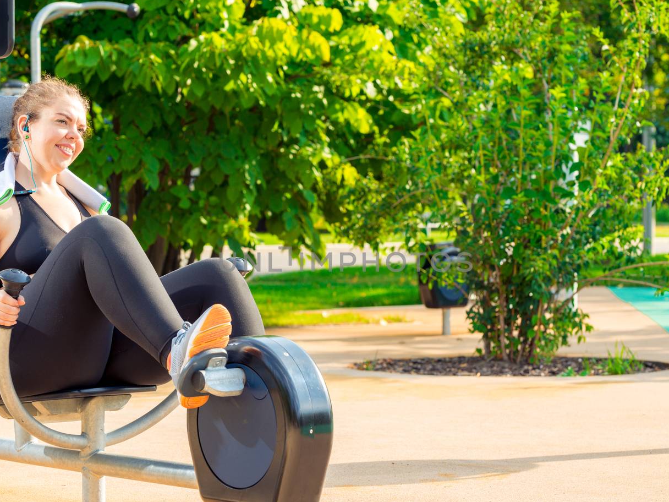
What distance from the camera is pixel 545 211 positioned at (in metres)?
8.75

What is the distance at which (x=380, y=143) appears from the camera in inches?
433

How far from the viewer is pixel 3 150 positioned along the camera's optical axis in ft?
14.0

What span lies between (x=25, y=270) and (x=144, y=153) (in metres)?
6.38

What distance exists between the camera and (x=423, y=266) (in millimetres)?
11227

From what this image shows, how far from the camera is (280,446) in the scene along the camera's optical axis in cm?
331

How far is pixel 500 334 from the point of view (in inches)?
362

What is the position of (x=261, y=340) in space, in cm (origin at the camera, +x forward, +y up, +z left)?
(346, -27, 22)

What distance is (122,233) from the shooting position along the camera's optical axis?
356 centimetres

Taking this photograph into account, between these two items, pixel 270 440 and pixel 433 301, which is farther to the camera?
pixel 433 301

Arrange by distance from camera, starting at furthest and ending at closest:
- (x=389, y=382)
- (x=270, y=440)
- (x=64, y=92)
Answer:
(x=389, y=382) → (x=64, y=92) → (x=270, y=440)

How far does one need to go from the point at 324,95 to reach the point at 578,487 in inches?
255

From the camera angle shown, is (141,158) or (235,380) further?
(141,158)

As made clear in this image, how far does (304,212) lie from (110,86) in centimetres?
221

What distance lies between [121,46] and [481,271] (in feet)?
11.5

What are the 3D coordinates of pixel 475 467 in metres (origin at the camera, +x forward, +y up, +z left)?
(5.26, -0.97, -0.63)

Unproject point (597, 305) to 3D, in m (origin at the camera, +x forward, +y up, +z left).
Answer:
(15.18, -0.71, -3.43)

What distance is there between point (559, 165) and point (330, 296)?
8386 mm

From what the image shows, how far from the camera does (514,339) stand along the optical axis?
9.07 m

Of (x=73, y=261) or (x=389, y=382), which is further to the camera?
(x=389, y=382)

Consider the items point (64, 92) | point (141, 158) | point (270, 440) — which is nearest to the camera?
point (270, 440)

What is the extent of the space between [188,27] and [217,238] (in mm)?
1906

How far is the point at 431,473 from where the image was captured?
5.12m
